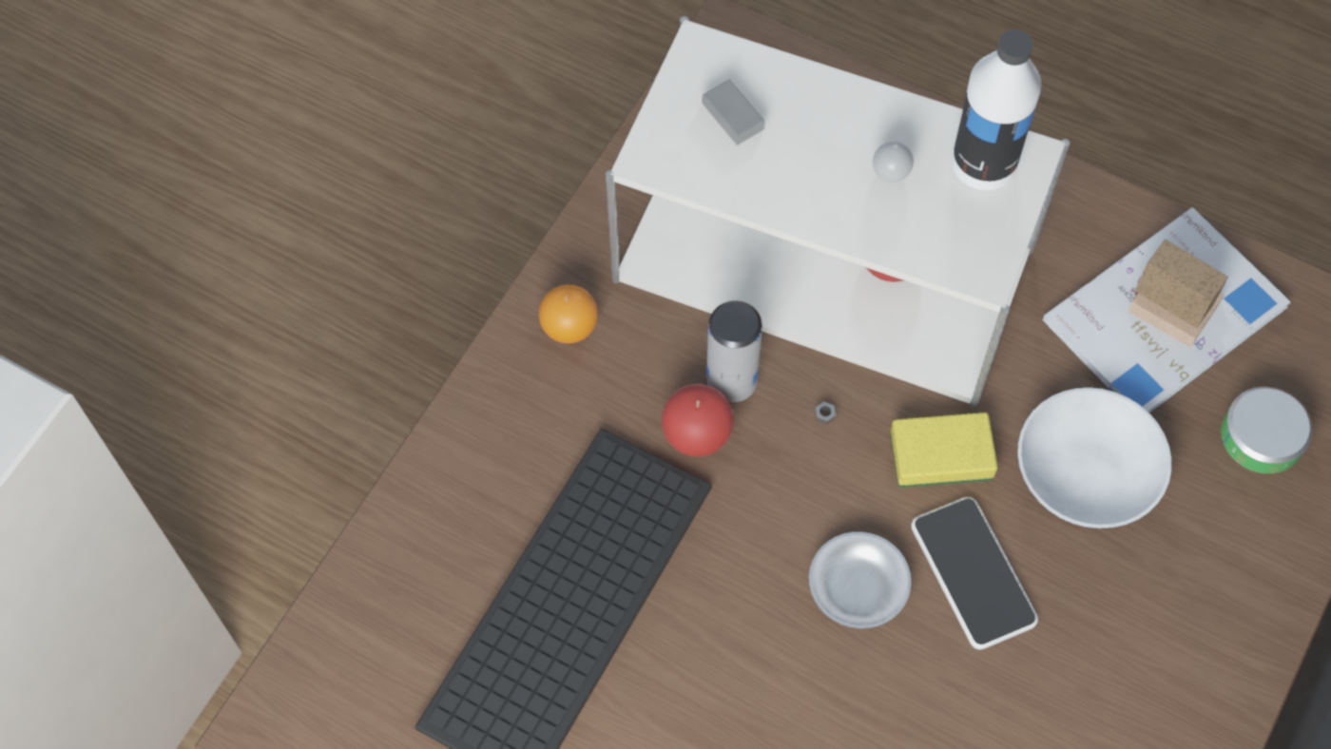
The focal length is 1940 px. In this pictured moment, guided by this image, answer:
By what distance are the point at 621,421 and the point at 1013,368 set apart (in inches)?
16.33

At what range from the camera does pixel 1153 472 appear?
1.953m

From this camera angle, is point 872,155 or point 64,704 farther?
point 64,704

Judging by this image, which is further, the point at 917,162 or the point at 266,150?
the point at 266,150

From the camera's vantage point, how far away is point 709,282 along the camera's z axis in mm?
2062

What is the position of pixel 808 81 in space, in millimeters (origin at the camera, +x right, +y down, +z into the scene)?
(143, -292, 1930)

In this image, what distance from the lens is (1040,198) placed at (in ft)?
6.133

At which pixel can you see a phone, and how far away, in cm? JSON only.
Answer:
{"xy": [974, 572], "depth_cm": 192.0}

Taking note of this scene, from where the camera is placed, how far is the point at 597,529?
1.933 m

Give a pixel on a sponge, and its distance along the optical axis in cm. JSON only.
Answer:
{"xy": [943, 450], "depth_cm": 195.5}

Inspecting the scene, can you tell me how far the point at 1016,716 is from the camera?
186.5cm

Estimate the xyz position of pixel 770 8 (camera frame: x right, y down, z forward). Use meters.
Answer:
(0.179, -0.623, 3.294)

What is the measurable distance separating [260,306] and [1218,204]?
1.538 m

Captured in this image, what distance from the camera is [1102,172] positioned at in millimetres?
2132

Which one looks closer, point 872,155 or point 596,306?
point 872,155

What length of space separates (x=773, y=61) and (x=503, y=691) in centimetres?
67.7

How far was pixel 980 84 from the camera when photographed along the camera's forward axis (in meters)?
1.752

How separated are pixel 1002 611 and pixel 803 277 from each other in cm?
41.6

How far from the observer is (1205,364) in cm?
201.5
